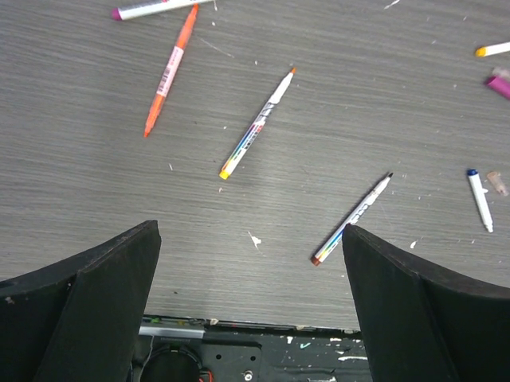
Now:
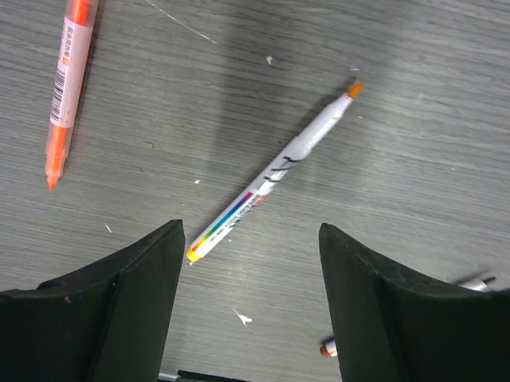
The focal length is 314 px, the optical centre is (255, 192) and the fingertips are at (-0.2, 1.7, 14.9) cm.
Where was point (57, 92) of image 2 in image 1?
[164, 78]
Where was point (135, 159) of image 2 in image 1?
[193, 117]
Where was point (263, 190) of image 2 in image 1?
[260, 122]
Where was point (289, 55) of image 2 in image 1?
[264, 60]
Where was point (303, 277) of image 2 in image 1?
[289, 192]
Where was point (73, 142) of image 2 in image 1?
[162, 108]
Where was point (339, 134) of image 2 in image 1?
[290, 94]
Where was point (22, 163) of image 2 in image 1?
[130, 125]
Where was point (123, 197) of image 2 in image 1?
[183, 142]
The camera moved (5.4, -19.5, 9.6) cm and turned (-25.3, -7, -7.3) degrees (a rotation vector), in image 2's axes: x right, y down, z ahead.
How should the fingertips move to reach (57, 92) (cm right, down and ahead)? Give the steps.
In image 1: (164, 78)
Lens distortion: small
Corrected for the turn = (164, 78) rotated by (25.3, 7, 7.3) degrees = (212, -130)
Disparity in y = -130 − 92 = -222 px
Pixels from centre = -130 − 192 = -322 px
Depth = (focal length × move down − pixels from centre × move ahead) ÷ disparity = (314 × (-19.5) − (-322) × 9.6) ÷ (-222) = (-6123 − (-3091.2)) ÷ (-222) = -3031.8 ÷ (-222) = 13.7 cm
Right of the camera = (x − centre x) × depth ÷ focal length = (57 − 255) × 13.7 ÷ 314 = -8.6 cm
Down from the camera = (y − centre y) × depth ÷ focal length = (92 − 192) × 13.7 ÷ 314 = -4.4 cm
From the fingertips = (right, down, depth) − fingertips = (-8.6, -4.4, 13.7) − (-0.2, 1.7, 14.9) = (-8.4, -6.1, -1.2) cm
Would closing now pinch that exact spot? no
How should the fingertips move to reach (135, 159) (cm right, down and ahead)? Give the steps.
In image 1: (193, 117)
Lens distortion: small
Corrected for the turn = (193, 117) rotated by (25.3, 7, 7.3) degrees = (245, -64)
Disparity in y = -64 − 159 = -223 px
Pixels from centre = -64 − 192 = -256 px
Depth = (focal length × move down − pixels from centre × move ahead) ÷ disparity = (314 × (-19.5) − (-256) × 9.6) ÷ (-223) = (-6123 − (-2457.6)) ÷ (-223) = -3665.4 ÷ (-223) = 16.4 cm
Right of the camera = (x − centre x) × depth ÷ focal length = (135 − 255) × 16.4 ÷ 314 = -6.3 cm
Down from the camera = (y − centre y) × depth ÷ focal length = (159 − 192) × 16.4 ÷ 314 = -1.7 cm
From the fingertips = (right, down, depth) − fingertips = (-6.3, -1.7, 16.4) − (-0.2, 1.7, 14.9) = (-6.1, -3.4, 1.5) cm
Would closing now pinch that exact spot? no
